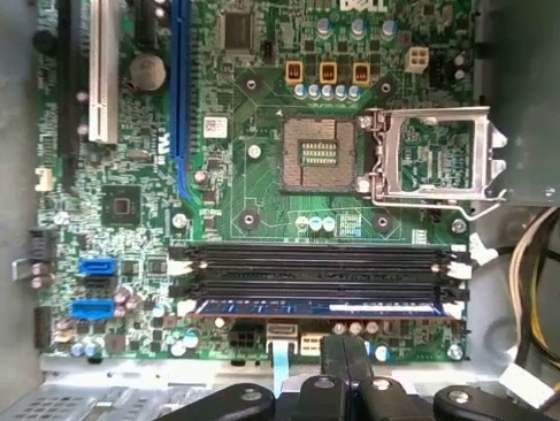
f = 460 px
1. Where along the depth axis is the open processor socket near (321, 152), counting from the camera? Use metres.
0.254 meters
2. Report the point-to-point distance between the ram near (321, 305) and the open processor socket near (321, 152). Use metres.
0.084 meters
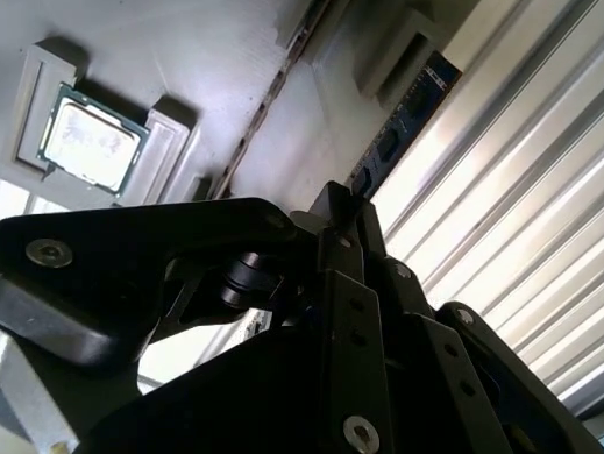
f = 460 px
3. Where along the depth axis is the ram near (404, 125), counting from the camera? Use metres.
0.136 meters
4. Report the point-to-point distance between the ram near (404, 125) and the surface at (345, 14). Use metres.
0.066 meters
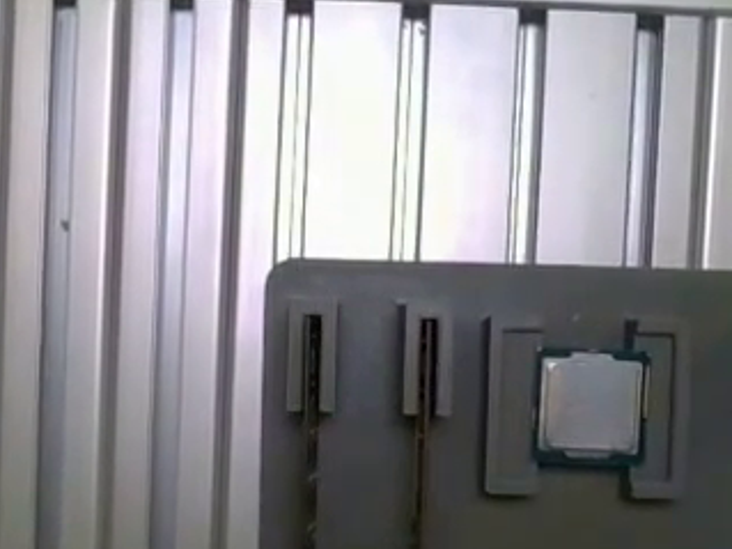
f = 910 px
5. Where along the depth axis is the surface at (595, 28), counting from the camera? Use metres.
0.321 meters
6. Report the point-to-point distance between the surface at (239, 393) and the surface at (595, 28). Use metres.
0.171 meters
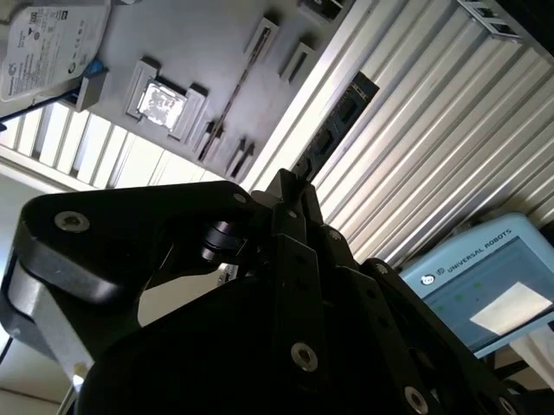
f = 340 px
7. Where along the depth axis is the ram near (340, 117), counting from the camera? Use metres.
0.140 meters
8. Report the point-to-point distance between the surface at (375, 194) and the ram near (340, 117). Use metres.
0.262 meters
